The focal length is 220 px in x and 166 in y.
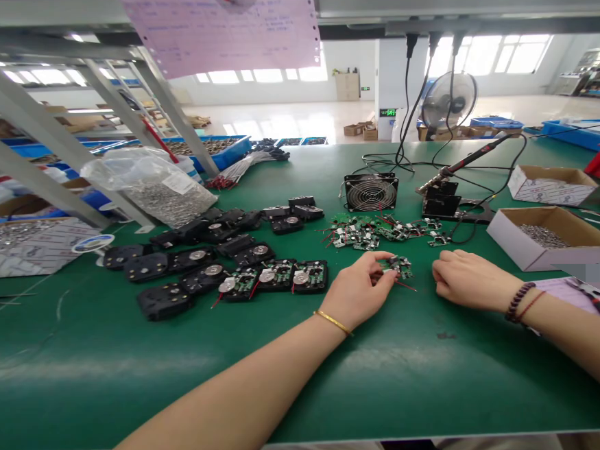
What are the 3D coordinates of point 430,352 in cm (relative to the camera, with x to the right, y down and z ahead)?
(16.0, 21.3, 25.3)

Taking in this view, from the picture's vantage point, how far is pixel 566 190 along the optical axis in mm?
367

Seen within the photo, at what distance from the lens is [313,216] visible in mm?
526

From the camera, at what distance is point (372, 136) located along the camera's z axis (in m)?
3.12

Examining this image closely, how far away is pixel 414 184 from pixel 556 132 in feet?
2.82

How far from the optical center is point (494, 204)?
47.7 centimetres

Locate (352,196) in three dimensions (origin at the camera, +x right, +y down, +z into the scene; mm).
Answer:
(121, -88, 503)

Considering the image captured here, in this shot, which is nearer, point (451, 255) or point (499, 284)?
point (499, 284)

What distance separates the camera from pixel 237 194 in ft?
2.67

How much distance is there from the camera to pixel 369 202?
50.4 cm

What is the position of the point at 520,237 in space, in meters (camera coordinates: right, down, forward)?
(0.358, 0.029, 0.285)

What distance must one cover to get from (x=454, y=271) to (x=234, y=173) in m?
0.76

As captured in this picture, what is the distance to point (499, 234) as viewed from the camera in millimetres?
336

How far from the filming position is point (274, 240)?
0.52 m

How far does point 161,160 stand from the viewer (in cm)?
57.9

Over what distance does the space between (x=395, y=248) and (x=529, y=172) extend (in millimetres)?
496

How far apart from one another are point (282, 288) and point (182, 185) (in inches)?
15.99

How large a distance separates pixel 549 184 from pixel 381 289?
0.54 metres

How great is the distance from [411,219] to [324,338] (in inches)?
16.44
